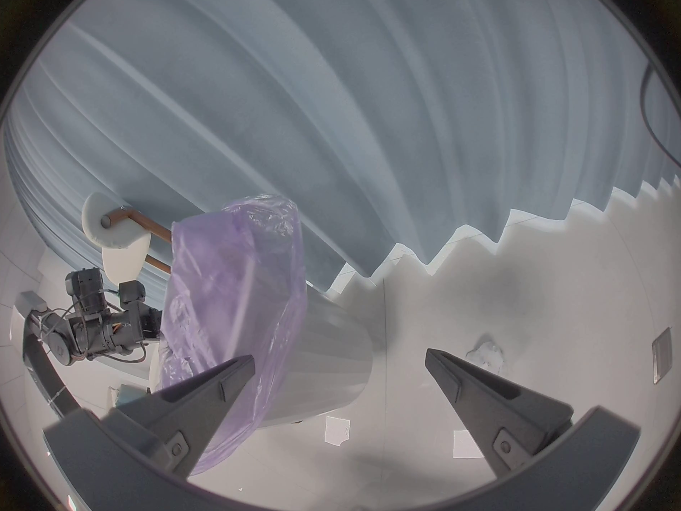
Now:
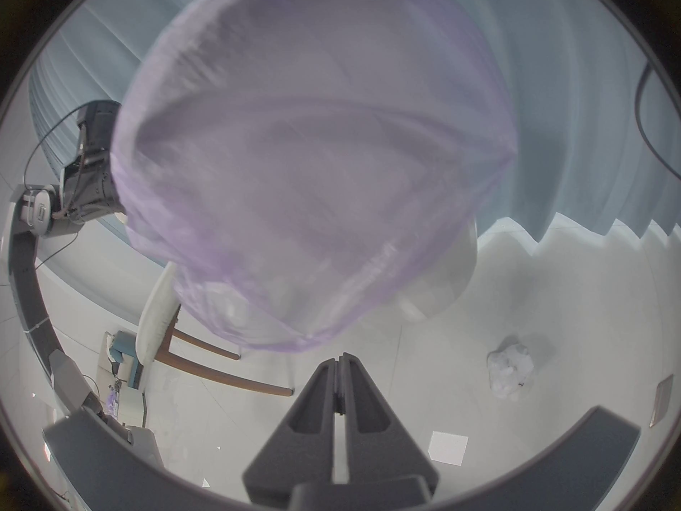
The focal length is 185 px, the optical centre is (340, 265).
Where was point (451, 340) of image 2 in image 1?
[431, 348]
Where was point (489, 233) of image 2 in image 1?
[451, 243]
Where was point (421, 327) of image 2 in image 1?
[403, 340]
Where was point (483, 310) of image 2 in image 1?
[455, 315]
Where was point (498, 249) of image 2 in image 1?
[461, 256]
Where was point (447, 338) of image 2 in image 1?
[428, 346]
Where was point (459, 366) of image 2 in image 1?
hidden
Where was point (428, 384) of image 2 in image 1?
[418, 390]
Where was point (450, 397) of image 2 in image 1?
[439, 398]
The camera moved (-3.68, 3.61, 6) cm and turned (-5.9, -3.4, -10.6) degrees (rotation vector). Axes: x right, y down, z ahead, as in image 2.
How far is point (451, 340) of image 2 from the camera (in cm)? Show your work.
Match in image 1: (431, 348)
Lens distortion: too large to triangulate
Estimated depth ≈ 37.1 cm
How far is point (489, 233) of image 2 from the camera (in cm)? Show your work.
Match in image 1: (451, 243)
Lens distortion: too large to triangulate
Estimated depth ≈ 43.1 cm
